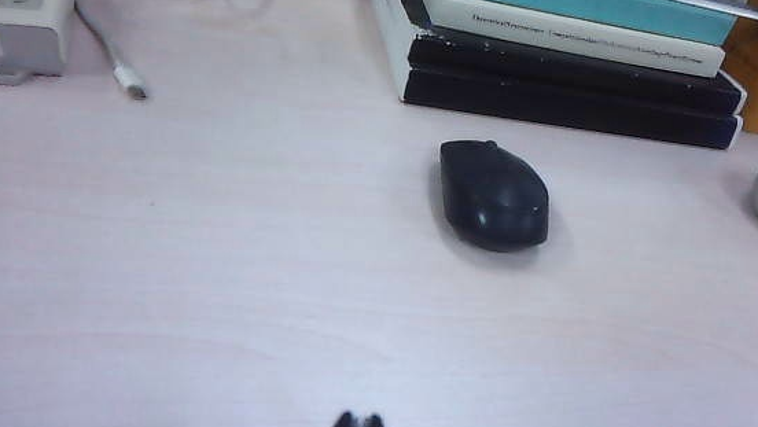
Input: Distance of the black mouse at [492, 194] from the gripper fingertips?
A. 0.449 meters B. 0.248 meters
Output: B
Input: Along the tool's pointing axis, how far past the tip is the power strip at [18, 8]?
A. 0.408 meters B. 0.289 meters
Output: B
Input: Operator check: the power strip at [18, 8] left or right of TCP?
A. right B. left
Output: B
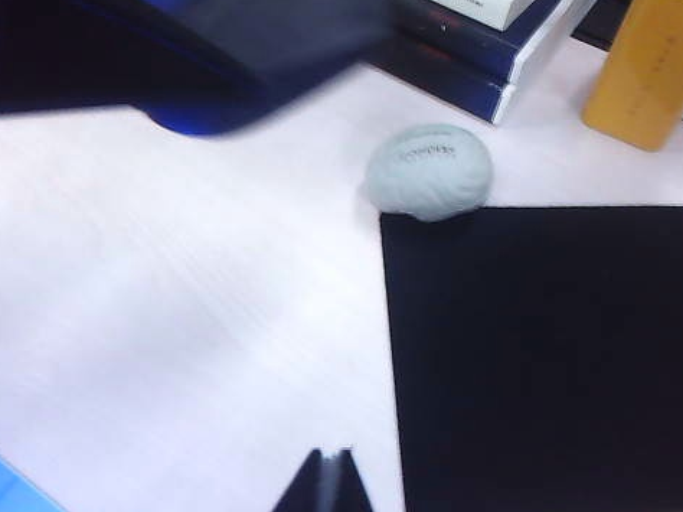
Input: Distance of the yellow tin at [677, 19] from the gripper fingertips?
A. 0.586 meters B. 0.948 meters C. 1.534 meters D. 0.362 meters
Output: D
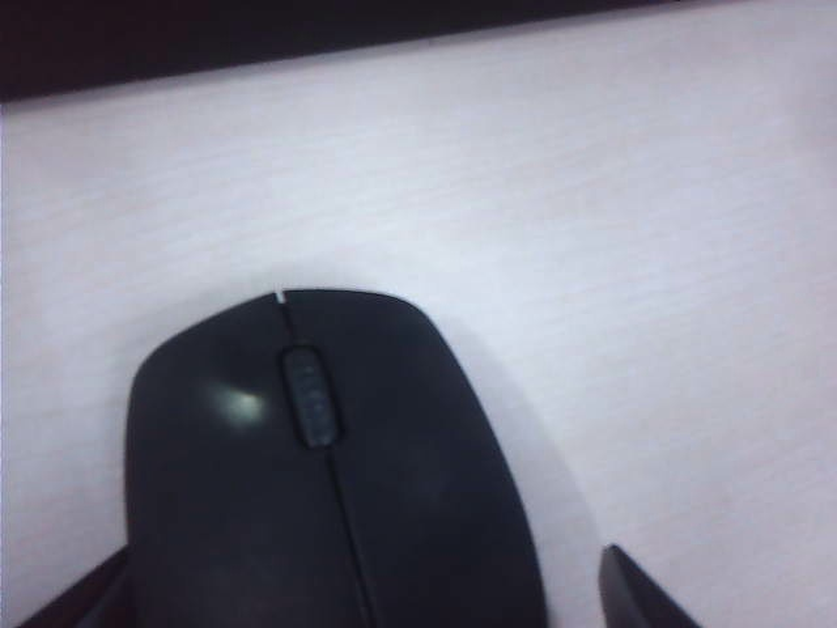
Input: Distance of the mouse at [328, 486] from the gripper fingertips?
A. 0.014 meters B. 0.028 meters
Output: A
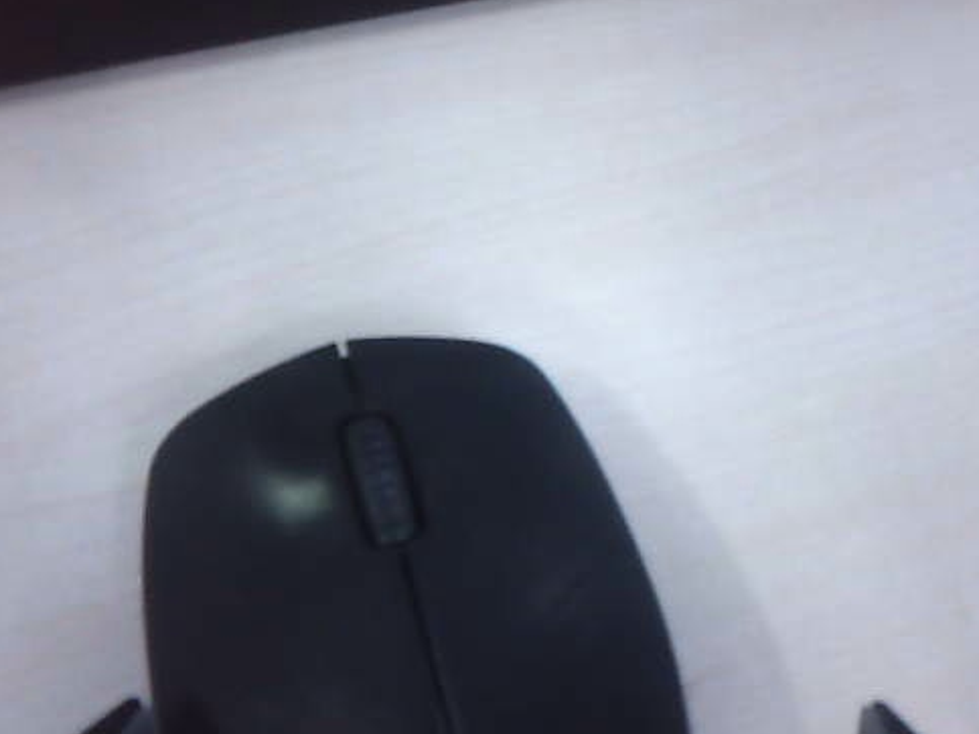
Input: Distance of the black mouse at [416, 599] from the gripper fingertips?
A. 0.020 meters B. 0.037 meters
Output: A
